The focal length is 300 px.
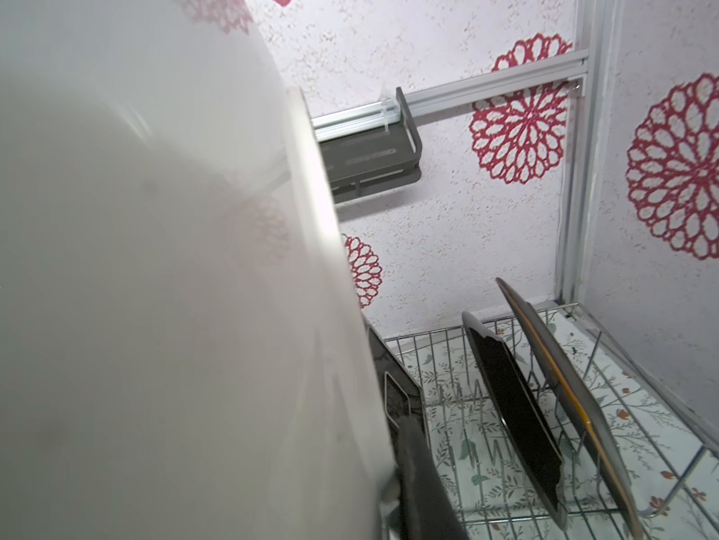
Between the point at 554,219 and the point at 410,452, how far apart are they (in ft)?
2.076

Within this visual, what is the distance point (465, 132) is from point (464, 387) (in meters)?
0.396

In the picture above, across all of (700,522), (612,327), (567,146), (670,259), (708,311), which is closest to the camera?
(700,522)

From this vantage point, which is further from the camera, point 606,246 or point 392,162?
point 606,246

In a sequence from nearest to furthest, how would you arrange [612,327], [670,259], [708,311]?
[708,311]
[670,259]
[612,327]

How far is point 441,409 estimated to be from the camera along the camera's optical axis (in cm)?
48.1

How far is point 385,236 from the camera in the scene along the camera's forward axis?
54.7 cm

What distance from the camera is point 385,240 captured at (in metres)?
0.551

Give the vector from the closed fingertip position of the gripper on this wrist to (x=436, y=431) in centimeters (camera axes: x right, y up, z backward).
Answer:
(11.3, -18.0, -35.9)

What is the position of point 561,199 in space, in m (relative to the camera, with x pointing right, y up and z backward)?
(0.385, 0.126, -0.546)

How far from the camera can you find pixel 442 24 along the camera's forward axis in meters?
0.405

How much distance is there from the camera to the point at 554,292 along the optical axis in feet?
2.090

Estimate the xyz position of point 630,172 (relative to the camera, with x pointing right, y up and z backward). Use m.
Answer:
(0.415, 0.140, -0.431)

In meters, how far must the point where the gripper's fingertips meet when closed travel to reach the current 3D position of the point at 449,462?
0.395

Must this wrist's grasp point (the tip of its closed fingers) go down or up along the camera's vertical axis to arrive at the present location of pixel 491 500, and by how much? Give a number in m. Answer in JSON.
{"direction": "down", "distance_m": 0.217}

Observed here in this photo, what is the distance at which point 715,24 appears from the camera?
292 millimetres

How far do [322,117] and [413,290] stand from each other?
34.2cm

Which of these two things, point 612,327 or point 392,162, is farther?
point 612,327

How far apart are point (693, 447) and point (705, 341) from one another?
0.135 meters

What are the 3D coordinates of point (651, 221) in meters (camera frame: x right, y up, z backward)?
(0.436, 0.068, -0.419)

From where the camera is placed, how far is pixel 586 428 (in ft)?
0.687

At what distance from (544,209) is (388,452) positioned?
61.1 cm

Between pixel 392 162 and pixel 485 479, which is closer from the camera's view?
pixel 392 162

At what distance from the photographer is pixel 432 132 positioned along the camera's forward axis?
473 mm

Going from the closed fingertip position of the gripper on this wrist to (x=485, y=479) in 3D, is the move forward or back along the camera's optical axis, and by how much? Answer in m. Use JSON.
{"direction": "forward", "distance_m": 0.291}

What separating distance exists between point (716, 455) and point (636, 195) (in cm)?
32.8

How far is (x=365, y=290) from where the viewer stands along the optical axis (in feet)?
1.953
